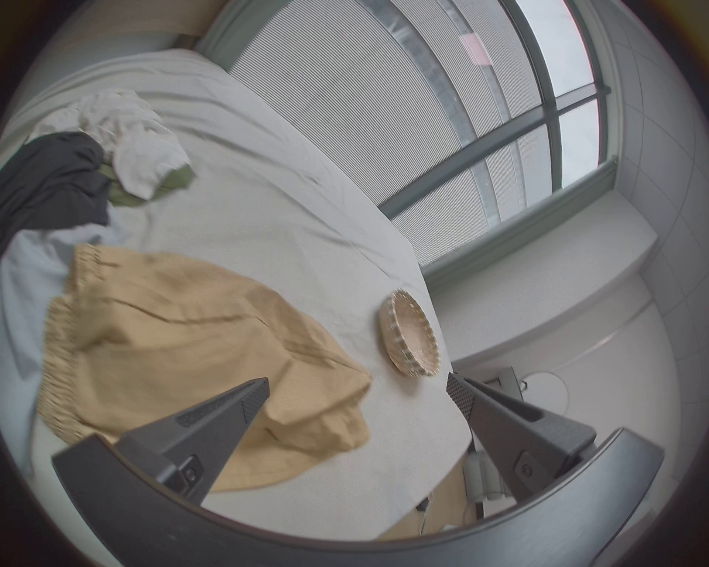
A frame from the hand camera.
1. Estimate the camera's range to the point at <344, 391>.
0.246 m
2. Estimate the camera's range to the point at <367, 432>.
0.303 m
3. Estimate the camera's range to the point at <304, 298>.
0.362 m
4. Estimate the camera's range to the point at <189, 250>.
0.220 m
5. Estimate the camera's range to the point at <521, 259>.
1.460 m
6. Estimate the camera's range to the point at <420, 203>.
1.306 m
7. The point at <413, 310>: more than 1.6 m from the lens or not? Write 1 for yes and 0 for no.
0
8. Let me check the distance from the point at <420, 203> to the point at <304, 298>.
1.271 m
